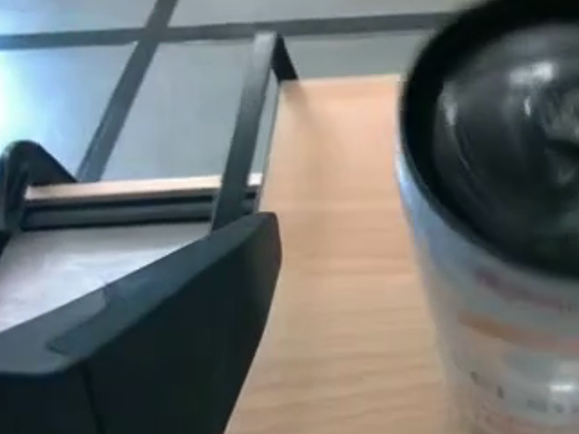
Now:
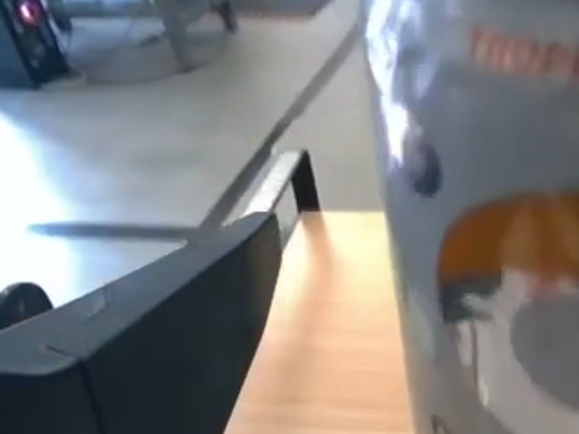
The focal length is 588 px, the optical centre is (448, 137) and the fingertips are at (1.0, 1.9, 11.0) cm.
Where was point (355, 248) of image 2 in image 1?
[350, 119]
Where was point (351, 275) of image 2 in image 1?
[351, 144]
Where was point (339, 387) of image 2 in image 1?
[352, 243]
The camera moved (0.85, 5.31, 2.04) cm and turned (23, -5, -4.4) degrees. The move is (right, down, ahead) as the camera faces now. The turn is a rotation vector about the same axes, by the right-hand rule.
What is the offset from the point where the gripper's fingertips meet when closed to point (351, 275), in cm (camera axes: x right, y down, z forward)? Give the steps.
Same point in image 1: (351, 144)
Lens distortion: small
Without the rotation = (351, 144) rotated by (-23, 5, 4.4) degrees = (388, 387)
Parallax in y = 387 - 275 = 112 px
Pixels from centre = 387 - 137 = 250 px
Depth = (focal length × move down - pixels from centre × move ahead) / parallax = (588 × 5.31 - 250 × 2.04) / 112 = (3122.28 - 510) / 112 = 2612.28 / 112 = 23.3 cm
Right of the camera = (x - centre x) × depth / focal length = (351 - 448) × 23.3 / 588 = -3.8 cm
Down from the camera = (y - centre y) × depth / focal length = (275 - 137) × 23.3 / 588 = 5.5 cm
Offset = (right, down, depth) - fingertips = (-3.8, 5.5, 23.3) - (1.0, 1.9, 11.0) = (-4.8, 3.6, 12.3) cm
Between the fingers? no
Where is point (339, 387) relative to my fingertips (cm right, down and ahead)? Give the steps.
Same point in image 1: (352, 243)
Lens distortion: small
Without the rotation = (352, 243) rotated by (-23, 5, 4.4) degrees = (374, 511)
Parallax in y = 511 - 387 = 124 px
Pixels from centre = 511 - 137 = 374 px
Depth = (focal length × move down - pixels from centre × move ahead) / parallax = (588 × 5.31 - 374 × 2.04) / 124 = (3122.28 - 762.96) / 124 = 2359.32 / 124 = 19.0 cm
Right of the camera = (x - centre x) × depth / focal length = (339 - 448) × 19.0 / 588 = -3.5 cm
Down from the camera = (y - centre y) × depth / focal length = (387 - 137) × 19.0 / 588 = 8.1 cm
Offset = (right, down, depth) - fingertips = (-3.5, 8.1, 19.0) - (1.0, 1.9, 11.0) = (-4.5, 6.2, 8.0) cm
Between the fingers? no
